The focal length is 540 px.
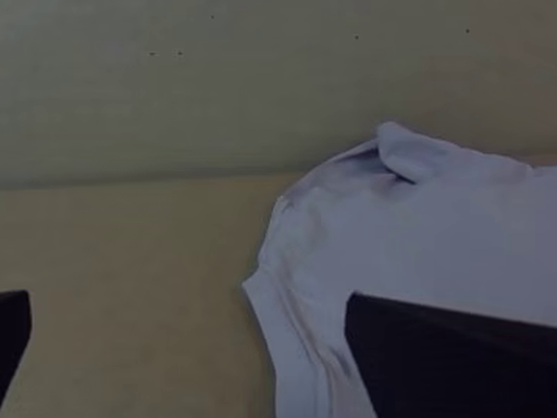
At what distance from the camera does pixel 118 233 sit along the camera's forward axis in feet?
1.37

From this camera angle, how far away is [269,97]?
22.32 inches

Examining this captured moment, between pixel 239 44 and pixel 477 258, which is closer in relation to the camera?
pixel 477 258

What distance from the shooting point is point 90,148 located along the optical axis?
21.87 inches

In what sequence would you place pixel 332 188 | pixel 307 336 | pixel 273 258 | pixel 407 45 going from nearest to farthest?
1. pixel 307 336
2. pixel 273 258
3. pixel 332 188
4. pixel 407 45

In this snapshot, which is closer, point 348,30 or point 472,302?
point 472,302

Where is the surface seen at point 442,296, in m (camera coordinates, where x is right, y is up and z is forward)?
(0.110, -0.058, 0.343)

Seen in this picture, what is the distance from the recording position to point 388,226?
16.82 inches

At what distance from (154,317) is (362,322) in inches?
9.30

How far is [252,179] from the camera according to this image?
527 millimetres

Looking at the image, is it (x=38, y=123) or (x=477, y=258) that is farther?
(x=38, y=123)

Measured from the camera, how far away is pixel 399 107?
59.4 centimetres

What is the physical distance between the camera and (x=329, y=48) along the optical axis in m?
0.56

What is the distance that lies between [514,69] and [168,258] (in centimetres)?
47.6

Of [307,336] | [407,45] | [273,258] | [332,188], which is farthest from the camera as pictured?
[407,45]

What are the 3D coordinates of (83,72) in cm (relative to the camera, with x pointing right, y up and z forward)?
(-20.2, 14.3, 52.2)

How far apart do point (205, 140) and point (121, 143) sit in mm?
91

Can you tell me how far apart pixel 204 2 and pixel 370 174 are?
0.24 metres

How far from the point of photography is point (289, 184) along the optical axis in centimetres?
51.8

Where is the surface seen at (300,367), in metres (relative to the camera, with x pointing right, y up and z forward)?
(0.013, -0.083, 0.275)

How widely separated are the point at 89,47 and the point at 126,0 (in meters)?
0.06

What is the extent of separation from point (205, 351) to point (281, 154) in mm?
333

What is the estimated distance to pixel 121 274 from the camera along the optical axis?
0.36 m
